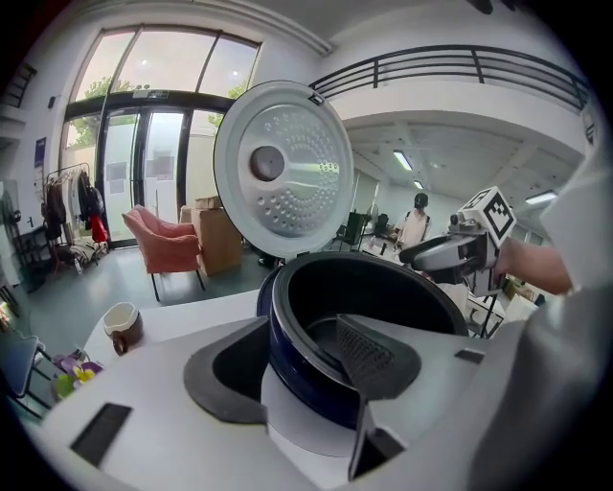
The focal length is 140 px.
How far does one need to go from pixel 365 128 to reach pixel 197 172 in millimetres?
3247

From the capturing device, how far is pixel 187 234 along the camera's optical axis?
4.742ft

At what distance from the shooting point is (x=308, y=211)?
0.799ft

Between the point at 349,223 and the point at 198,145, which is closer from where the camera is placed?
the point at 198,145

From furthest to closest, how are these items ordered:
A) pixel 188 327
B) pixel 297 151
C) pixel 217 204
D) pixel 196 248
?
pixel 217 204 > pixel 196 248 > pixel 188 327 > pixel 297 151

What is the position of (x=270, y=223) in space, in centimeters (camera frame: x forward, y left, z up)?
(19.7, 4.3, 3.0)

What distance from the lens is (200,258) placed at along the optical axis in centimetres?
155.9

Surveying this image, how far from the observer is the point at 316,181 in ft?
0.783

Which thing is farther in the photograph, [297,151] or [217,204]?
[217,204]

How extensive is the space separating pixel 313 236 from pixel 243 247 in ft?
8.223

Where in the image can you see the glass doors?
(144,173)

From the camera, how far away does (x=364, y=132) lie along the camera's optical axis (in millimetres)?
2428

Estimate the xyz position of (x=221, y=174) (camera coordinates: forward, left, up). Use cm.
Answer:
(12.7, 8.1, 7.3)

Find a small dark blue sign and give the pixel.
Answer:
(39, 151)

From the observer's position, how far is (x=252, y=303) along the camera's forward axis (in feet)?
1.350

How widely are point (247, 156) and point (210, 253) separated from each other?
68.05 inches

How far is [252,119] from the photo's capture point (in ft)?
0.437

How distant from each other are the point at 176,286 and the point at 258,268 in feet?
3.484

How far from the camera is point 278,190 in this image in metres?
0.192
